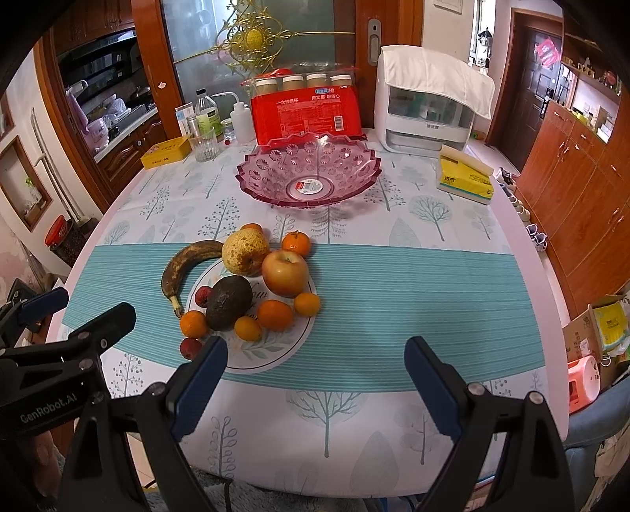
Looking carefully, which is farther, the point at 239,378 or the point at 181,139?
the point at 181,139

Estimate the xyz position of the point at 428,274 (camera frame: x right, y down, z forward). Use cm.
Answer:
(18.0, 0.6, 35.4)

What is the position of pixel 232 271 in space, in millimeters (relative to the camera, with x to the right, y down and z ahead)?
(-122, 1, 337)

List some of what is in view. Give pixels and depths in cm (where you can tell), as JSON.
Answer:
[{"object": "apple", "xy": [284, 273], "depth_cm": 30.4}, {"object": "avocado", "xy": [228, 302], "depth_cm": 29.4}, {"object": "browned banana", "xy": [184, 266], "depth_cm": 36.0}, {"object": "white plate", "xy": [272, 355], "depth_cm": 29.7}, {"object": "empty pink glass bowl", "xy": [309, 175]}, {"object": "yellow pear", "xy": [245, 251], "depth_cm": 32.2}]

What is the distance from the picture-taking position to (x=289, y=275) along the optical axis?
304 millimetres

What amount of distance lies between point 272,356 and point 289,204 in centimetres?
22.1

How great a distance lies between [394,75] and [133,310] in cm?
58.4

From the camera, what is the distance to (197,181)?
53.4 centimetres

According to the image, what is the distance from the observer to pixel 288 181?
1.627ft

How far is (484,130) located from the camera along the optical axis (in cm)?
214.9

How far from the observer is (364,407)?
0.833 feet

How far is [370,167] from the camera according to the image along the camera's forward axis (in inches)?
16.96

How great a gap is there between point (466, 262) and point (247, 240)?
0.364 metres

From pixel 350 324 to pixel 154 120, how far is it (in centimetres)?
206.4

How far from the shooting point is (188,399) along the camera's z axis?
7.1cm

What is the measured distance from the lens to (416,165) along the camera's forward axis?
53.2cm

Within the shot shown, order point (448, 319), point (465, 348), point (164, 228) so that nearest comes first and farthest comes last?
point (465, 348) < point (448, 319) < point (164, 228)
